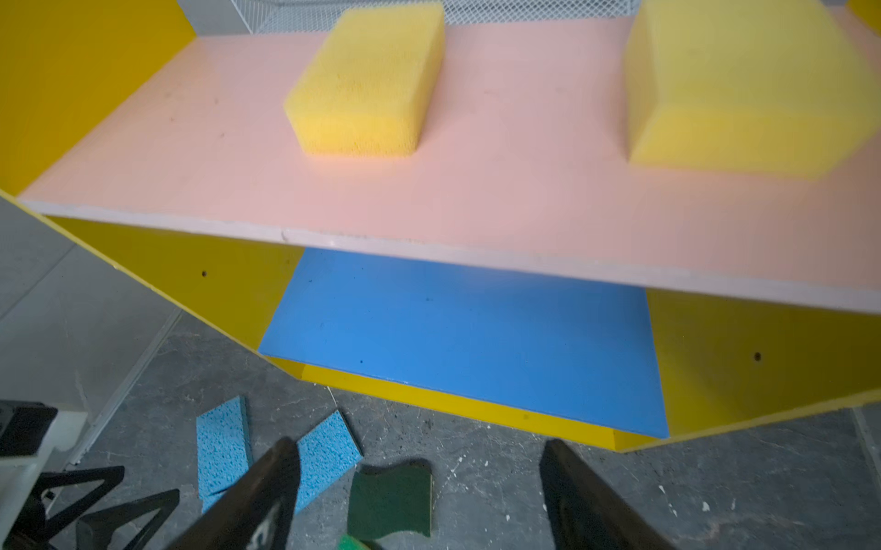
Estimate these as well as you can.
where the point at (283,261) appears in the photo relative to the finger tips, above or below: above
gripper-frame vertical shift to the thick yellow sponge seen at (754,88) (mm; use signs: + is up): 95
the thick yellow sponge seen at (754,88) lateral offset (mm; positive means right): 125
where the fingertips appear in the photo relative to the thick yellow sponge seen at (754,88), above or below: below
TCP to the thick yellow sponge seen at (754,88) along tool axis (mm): 74
